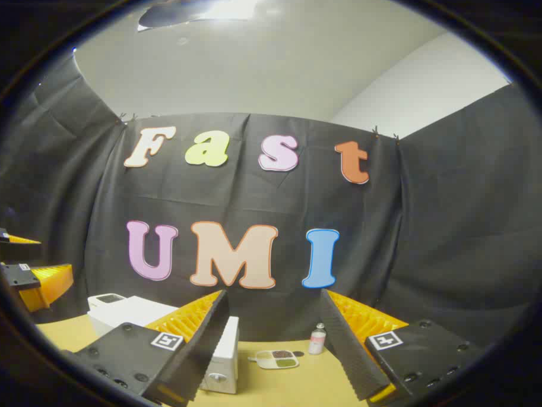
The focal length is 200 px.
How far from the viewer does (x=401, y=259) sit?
2.383 ft

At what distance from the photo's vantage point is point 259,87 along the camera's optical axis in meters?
1.85

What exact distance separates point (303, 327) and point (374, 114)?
1.93 m

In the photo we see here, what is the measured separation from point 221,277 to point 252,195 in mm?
423

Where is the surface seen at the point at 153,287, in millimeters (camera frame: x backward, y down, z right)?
(-670, 430, -548)

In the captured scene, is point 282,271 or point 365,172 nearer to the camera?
point 282,271

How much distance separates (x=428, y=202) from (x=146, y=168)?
1396 mm

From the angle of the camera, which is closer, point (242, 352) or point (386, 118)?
point (242, 352)

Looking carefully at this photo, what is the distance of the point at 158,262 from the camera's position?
0.70 meters

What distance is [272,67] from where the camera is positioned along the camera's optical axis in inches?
60.40

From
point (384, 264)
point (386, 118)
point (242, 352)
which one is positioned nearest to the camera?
point (242, 352)

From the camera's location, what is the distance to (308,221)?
82.6cm

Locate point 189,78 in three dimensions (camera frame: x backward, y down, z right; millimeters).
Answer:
(-1563, -1639, -948)

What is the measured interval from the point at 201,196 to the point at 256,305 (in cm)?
59.5

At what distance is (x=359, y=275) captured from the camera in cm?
77.3

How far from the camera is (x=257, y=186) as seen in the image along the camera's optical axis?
0.85m

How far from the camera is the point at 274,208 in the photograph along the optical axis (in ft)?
2.71
